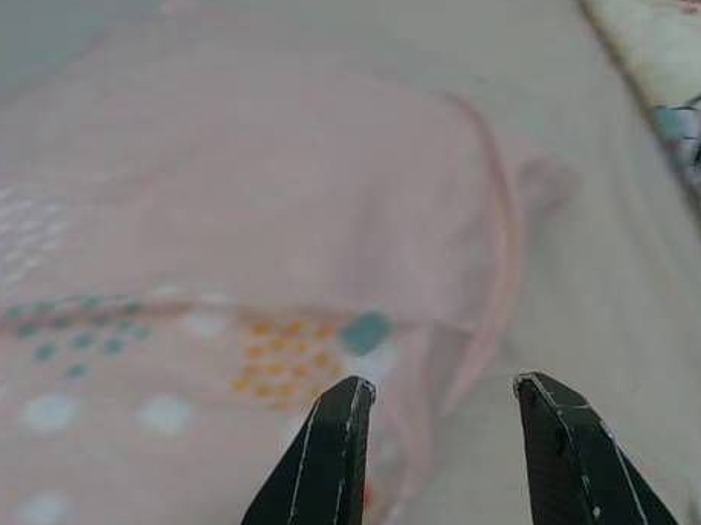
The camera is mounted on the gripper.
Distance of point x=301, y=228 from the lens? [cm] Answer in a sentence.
Point x=301, y=228 sits 35.1 cm from the camera.
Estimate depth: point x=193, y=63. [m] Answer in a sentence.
The depth of point x=193, y=63 is 0.435 m.
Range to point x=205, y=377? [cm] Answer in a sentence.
The depth of point x=205, y=377 is 28.6 cm.
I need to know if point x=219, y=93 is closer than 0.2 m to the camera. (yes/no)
No
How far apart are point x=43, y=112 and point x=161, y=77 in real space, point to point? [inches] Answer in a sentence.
Measured in 3D, the distance from point x=43, y=112 to point x=161, y=77 is 2.9 in.
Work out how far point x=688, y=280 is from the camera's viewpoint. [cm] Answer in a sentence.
Seen from the camera, point x=688, y=280 lies at a depth of 46.1 cm.
